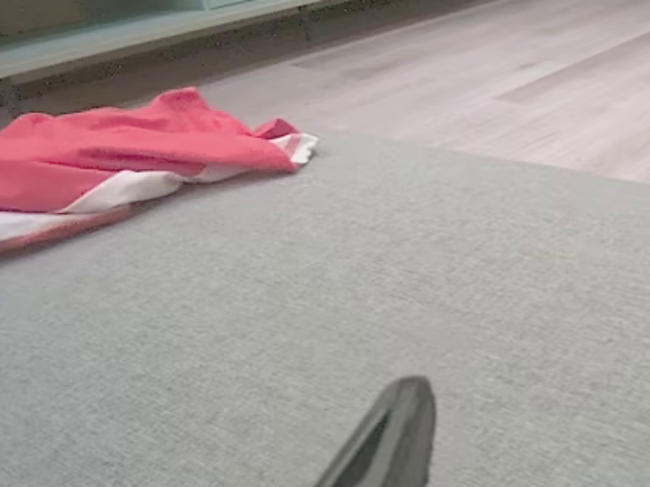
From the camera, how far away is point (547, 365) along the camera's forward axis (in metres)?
0.258

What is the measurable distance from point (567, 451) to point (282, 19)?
108.20 inches

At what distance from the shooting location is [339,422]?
25.9 centimetres

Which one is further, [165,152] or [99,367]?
[165,152]

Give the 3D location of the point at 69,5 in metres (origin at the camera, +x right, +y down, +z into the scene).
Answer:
(-0.599, -0.580, 2.262)

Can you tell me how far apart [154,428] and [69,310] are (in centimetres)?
11.0

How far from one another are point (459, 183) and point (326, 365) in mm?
191

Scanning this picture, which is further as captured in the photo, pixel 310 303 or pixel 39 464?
pixel 310 303

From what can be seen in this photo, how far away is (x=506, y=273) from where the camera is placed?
32.6 centimetres

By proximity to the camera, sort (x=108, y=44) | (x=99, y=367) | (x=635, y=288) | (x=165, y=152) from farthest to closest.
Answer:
1. (x=108, y=44)
2. (x=165, y=152)
3. (x=99, y=367)
4. (x=635, y=288)

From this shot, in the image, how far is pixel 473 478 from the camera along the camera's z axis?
0.219 meters

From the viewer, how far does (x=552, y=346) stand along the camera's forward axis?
10.50 inches

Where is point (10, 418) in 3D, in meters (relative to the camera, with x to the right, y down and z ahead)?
(-0.108, 0.064, 0.313)

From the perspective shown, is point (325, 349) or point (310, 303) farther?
point (310, 303)

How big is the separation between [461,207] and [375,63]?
198.2cm

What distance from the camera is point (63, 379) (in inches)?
12.86

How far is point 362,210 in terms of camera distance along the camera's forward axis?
16.65 inches

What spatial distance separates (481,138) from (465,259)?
1.350m

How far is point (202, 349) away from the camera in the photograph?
1.052 feet

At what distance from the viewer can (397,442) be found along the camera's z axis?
3.68 inches

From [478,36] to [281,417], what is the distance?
2.379m

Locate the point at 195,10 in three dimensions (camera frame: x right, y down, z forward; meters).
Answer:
(-0.311, -0.597, 2.273)

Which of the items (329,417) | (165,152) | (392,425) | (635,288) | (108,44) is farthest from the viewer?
(108,44)
